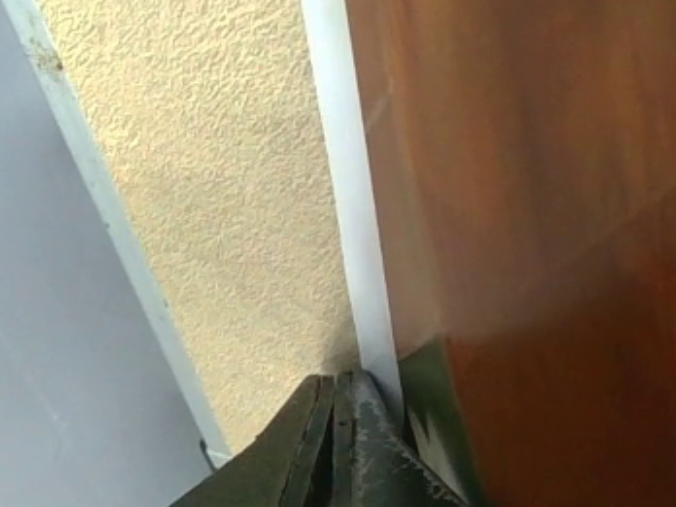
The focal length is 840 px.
[INFO] the spot at pixel (352, 305) depth: 13.6 centimetres
[INFO] the spot at pixel (96, 2)–the spot at pixel (152, 218) distance: 4.0 centimetres
[INFO] range to the spot at pixel (2, 418): 20.0 centimetres
[INFO] deeper of the spot at pixel (218, 356) and the spot at pixel (327, 28): the spot at pixel (218, 356)
[INFO] farther from lens, the spot at pixel (96, 2) or the spot at pixel (152, 218): the spot at pixel (152, 218)
[INFO] the spot at pixel (253, 144) depth: 12.0 centimetres
